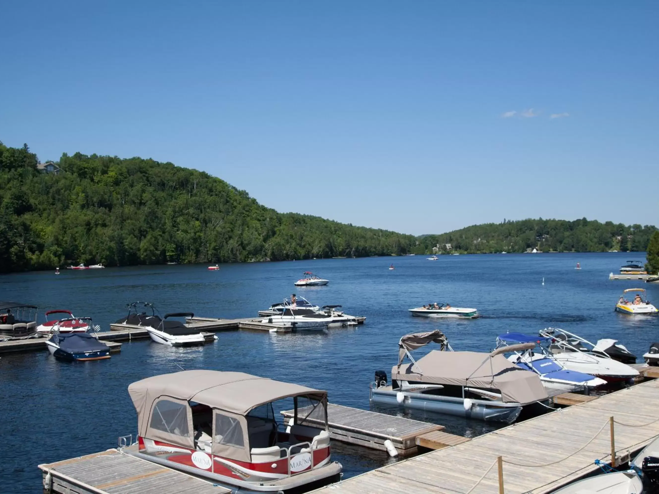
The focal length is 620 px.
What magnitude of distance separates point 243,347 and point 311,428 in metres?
28.1

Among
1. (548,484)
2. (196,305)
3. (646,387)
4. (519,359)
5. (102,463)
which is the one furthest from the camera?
(196,305)

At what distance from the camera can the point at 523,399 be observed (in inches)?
894

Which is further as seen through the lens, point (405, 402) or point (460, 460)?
point (405, 402)

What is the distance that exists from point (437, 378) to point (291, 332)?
2908 cm

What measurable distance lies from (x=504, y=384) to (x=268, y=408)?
32.5ft

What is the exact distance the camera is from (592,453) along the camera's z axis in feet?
54.5

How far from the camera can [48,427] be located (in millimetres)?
24441

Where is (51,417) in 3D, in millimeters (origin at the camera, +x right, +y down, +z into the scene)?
(-11417, 7014, 25938)

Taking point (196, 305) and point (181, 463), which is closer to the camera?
point (181, 463)

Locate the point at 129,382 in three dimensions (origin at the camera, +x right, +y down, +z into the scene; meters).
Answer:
(-10.33, 7.02, 32.49)

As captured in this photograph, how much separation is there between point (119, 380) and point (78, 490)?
58.5 feet

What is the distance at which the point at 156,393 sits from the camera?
1768 centimetres

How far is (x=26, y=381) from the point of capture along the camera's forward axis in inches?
1309

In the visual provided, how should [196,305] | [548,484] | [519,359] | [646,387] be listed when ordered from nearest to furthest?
[548,484] → [646,387] → [519,359] → [196,305]

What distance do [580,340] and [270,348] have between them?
2119 centimetres

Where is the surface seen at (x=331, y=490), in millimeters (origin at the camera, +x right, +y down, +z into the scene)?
(49, 5707, 14603)

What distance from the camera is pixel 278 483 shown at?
15187 mm

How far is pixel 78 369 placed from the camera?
3665 cm

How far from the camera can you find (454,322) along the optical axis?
57218 mm

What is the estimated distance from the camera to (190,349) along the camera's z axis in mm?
44329

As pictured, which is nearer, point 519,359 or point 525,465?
point 525,465

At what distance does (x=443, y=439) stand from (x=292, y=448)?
5.28 meters
